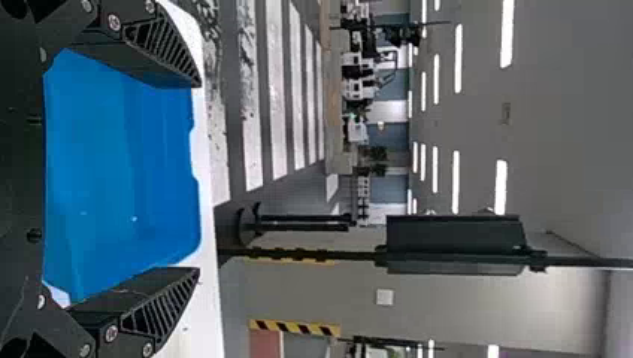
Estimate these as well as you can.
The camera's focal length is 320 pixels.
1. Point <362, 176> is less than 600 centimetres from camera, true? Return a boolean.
false
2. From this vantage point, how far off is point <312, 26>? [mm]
5546 millimetres
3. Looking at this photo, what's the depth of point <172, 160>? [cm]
52.3 centimetres
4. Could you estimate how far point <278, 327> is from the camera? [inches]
108.1 inches
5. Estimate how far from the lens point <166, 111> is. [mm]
514 millimetres
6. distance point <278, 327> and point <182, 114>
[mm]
2626 millimetres
